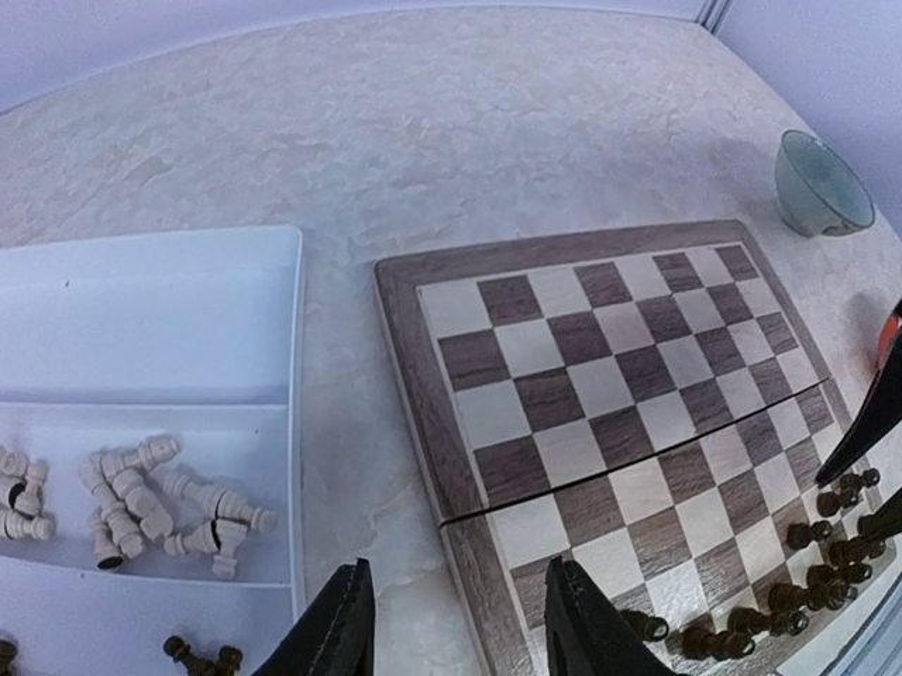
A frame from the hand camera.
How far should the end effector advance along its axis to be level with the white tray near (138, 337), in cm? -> Still 16.4 centimetres.
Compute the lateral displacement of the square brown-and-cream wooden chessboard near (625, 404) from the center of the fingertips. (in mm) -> Around 90 millimetres right.
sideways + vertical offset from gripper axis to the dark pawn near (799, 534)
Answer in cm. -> Shift 19.6 centimetres right and 10.9 centimetres down.
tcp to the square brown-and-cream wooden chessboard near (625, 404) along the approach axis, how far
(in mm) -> 146 millimetres forward.
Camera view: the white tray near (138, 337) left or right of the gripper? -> Left for the white tray near (138, 337).
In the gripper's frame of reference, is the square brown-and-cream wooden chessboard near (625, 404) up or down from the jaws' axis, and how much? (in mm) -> Shift 54 millimetres down.
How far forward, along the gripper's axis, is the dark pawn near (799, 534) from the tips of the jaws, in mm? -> Close to 85 millimetres.
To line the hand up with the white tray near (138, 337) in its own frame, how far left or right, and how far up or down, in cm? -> Move 18.3 centimetres left and 2.2 centimetres down.
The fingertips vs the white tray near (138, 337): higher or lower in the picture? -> In the picture, the fingertips appear lower than the white tray near (138, 337).
